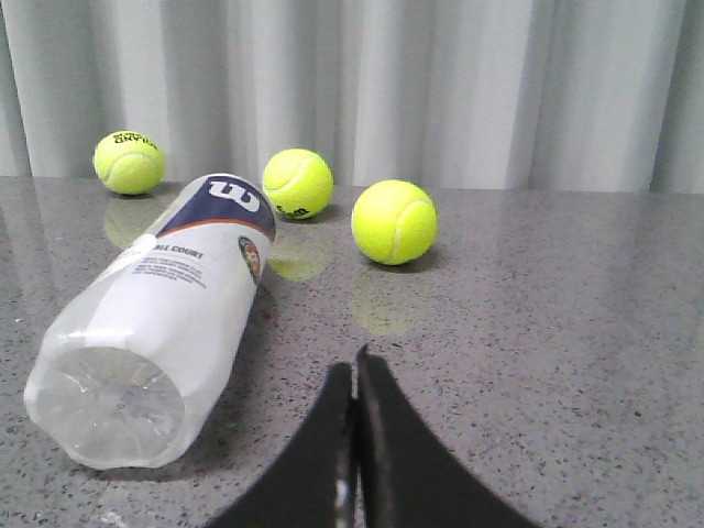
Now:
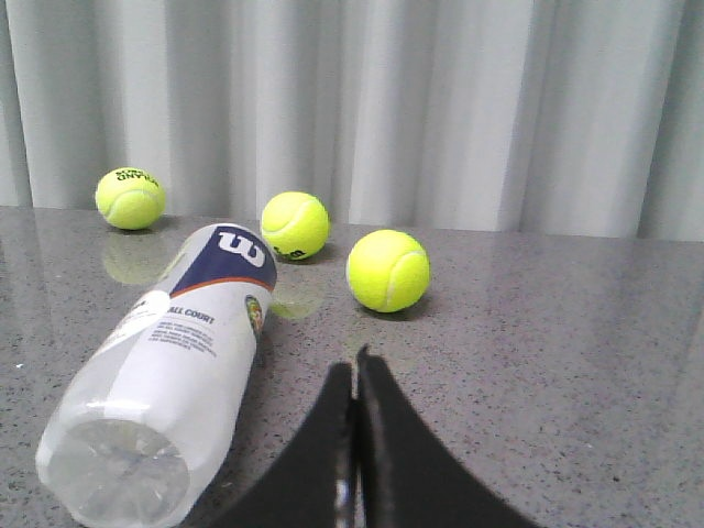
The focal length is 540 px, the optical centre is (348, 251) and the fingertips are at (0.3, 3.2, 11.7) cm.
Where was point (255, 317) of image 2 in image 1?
[251, 257]
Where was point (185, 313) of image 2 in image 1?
[172, 249]
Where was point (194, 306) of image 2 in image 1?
[181, 243]
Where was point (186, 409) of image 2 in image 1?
[174, 335]
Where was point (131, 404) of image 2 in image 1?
[113, 331]
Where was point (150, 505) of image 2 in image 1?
[148, 439]
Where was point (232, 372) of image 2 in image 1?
[226, 304]
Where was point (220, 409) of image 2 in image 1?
[214, 338]
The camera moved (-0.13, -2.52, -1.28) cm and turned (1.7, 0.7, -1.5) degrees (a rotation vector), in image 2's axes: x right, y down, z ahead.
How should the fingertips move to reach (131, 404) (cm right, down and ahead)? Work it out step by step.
Same point in image 1: (113, 331)
Lens distortion: small
Without the rotation = (113, 331) rotated by (-1.7, -0.7, 1.5) degrees = (102, 342)
Parallax in y = 342 - 404 = -62 px
Pixels from centre = 342 - 251 = 91 px
Depth = (focal length * move down - pixels from centre * move ahead) / parallax = (540 * (-2.52) - 91 * (-1.28)) / (-62) = (-1360.8 - (-116.48)) / (-62) = -1244.32 / (-62) = 20.1 cm
Right of the camera = (x - centre x) * depth / focal length = (131 - 348) * 20.1 / 540 = -8.1 cm
Down from the camera = (y - centre y) * depth / focal length = (404 - 251) * 20.1 / 540 = 5.7 cm
From the fingertips = (right, down, depth) - fingertips = (-8.1, 5.7, 20.1) - (0.3, 3.2, 11.7) = (-8.4, 2.5, 8.4) cm
Between the fingers? no
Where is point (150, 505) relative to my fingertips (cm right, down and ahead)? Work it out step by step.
Same point in image 1: (148, 439)
Lens distortion: small
Without the rotation = (148, 439) rotated by (-1.7, -0.7, 1.5) degrees = (133, 453)
Parallax in y = 453 - 505 = -52 px
Pixels from centre = 453 - 251 = 202 px
Depth = (focal length * move down - pixels from centre * move ahead) / parallax = (540 * (-2.52) - 202 * (-1.28)) / (-52) = (-1360.8 - (-258.56)) / (-52) = -1102.24 / (-52) = 21.2 cm
Right of the camera = (x - centre x) * depth / focal length = (150 - 348) * 21.2 / 540 = -7.8 cm
Down from the camera = (y - centre y) * depth / focal length = (505 - 251) * 21.2 / 540 = 10.0 cm
From the fingertips = (right, down, depth) - fingertips = (-7.8, 10.0, 21.2) - (0.3, 3.2, 11.7) = (-8.1, 6.8, 9.5) cm
Between the fingers? no
